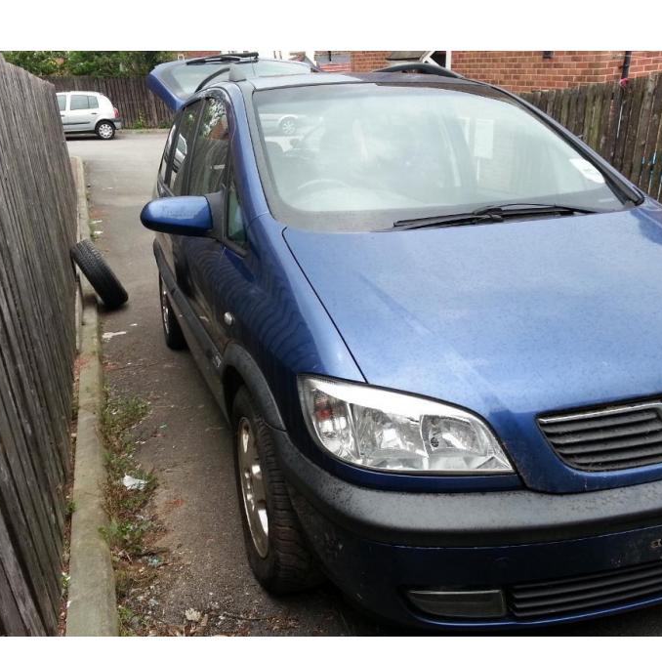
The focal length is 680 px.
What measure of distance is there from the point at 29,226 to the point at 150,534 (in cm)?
196

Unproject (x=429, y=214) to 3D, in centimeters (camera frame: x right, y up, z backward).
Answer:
(41, 48, -286)

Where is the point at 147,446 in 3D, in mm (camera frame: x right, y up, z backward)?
(-1086, -686, -4016)

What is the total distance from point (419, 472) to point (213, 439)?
232 cm

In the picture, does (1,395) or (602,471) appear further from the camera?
(1,395)

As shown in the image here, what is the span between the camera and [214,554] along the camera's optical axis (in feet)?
9.90

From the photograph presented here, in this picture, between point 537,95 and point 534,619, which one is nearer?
point 534,619

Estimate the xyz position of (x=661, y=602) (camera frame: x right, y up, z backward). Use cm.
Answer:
(101, -83, -211)

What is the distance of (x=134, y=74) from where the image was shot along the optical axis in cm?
2814

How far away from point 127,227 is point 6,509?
332 inches

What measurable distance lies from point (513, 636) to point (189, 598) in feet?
4.37

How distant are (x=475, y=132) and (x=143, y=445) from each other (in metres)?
2.55

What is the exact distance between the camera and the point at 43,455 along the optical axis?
2864mm

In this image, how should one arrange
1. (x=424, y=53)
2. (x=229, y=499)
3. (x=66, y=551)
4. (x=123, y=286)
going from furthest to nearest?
(x=424, y=53) → (x=123, y=286) → (x=229, y=499) → (x=66, y=551)

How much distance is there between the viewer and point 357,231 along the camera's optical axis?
2.70 metres

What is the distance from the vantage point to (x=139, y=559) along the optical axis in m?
3.02

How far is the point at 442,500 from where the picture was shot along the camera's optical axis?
1.90 metres

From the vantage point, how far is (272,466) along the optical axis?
237cm

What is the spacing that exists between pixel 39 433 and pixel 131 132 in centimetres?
2607

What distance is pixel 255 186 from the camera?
2913 millimetres

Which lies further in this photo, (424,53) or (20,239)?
(424,53)

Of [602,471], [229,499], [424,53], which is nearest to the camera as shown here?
[602,471]

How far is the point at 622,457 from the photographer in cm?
196
